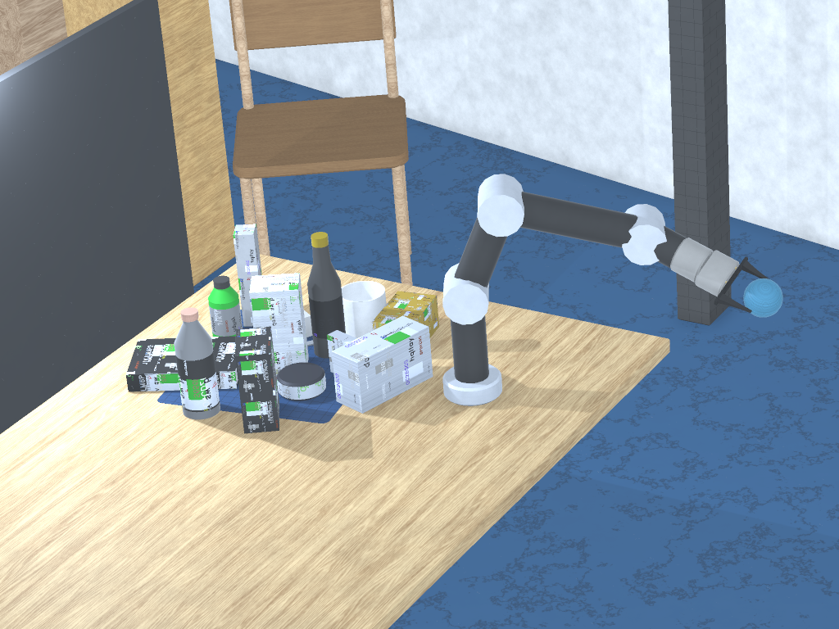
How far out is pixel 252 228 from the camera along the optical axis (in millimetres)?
4805

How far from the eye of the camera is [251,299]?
4.620 meters

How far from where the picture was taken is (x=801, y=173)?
6.927m

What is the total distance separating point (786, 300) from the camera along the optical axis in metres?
6.703

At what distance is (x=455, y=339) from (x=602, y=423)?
5.750ft

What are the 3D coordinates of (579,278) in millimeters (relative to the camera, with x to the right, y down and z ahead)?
(419, -95, 6903)

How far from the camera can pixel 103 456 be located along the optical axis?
14.705 ft

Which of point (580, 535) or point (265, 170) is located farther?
point (265, 170)

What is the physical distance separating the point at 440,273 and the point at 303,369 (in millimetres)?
2374

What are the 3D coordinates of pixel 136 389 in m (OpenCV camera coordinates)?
(-0.502, 0.133, 4.677)

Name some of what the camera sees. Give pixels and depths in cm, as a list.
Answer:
- box (247, 264): 481.2 cm

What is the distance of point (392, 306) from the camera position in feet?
15.605

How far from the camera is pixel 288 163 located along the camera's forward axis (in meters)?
6.558

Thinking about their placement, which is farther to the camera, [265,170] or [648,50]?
[648,50]

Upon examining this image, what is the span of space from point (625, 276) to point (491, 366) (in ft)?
7.687

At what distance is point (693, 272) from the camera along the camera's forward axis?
14.747ft

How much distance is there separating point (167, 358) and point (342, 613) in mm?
865

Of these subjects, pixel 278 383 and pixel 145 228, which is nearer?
pixel 278 383
